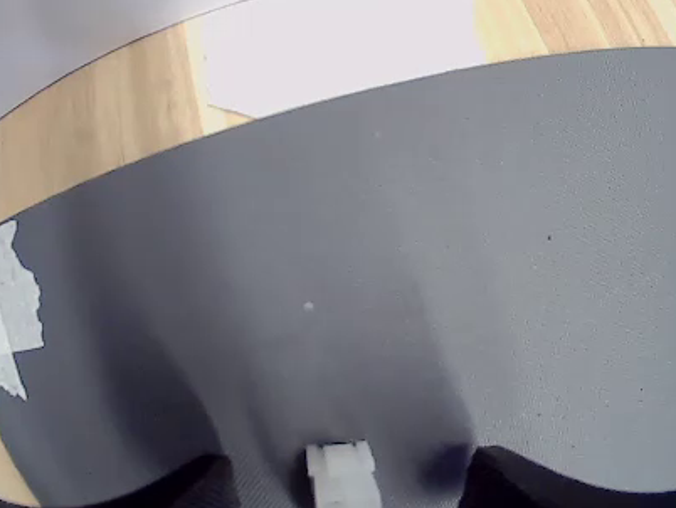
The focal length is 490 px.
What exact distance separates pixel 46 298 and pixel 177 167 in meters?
0.044

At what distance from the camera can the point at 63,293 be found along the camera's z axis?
8.3 centimetres

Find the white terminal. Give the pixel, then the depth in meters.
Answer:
(347, 507), 0.064 meters

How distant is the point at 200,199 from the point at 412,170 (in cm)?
4.0

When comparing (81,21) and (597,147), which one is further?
(597,147)

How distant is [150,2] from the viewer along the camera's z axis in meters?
0.074

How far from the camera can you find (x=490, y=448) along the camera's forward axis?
77 mm

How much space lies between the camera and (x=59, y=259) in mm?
83

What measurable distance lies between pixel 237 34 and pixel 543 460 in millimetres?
117

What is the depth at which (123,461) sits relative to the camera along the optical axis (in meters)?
0.081

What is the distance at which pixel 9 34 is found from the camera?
54mm

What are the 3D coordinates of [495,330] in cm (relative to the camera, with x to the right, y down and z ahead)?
(3.0, 1.6, 8.8)

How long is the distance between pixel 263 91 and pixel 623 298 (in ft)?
0.301

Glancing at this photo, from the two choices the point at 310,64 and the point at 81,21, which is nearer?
the point at 81,21

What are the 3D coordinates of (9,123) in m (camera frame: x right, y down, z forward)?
(-0.085, -0.030, 0.084)

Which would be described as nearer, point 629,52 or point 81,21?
point 81,21

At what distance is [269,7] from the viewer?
8.9cm

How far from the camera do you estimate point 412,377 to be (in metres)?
0.086
